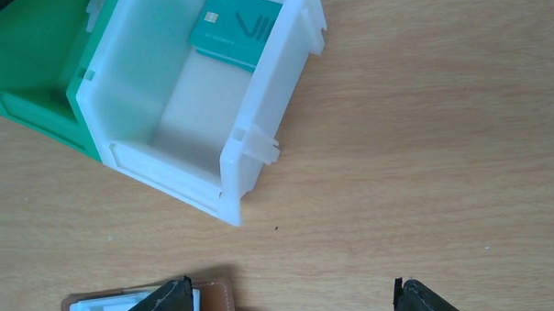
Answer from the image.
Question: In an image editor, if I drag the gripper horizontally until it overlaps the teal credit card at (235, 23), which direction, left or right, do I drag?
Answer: left

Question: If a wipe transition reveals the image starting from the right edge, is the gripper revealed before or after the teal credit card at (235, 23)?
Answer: before

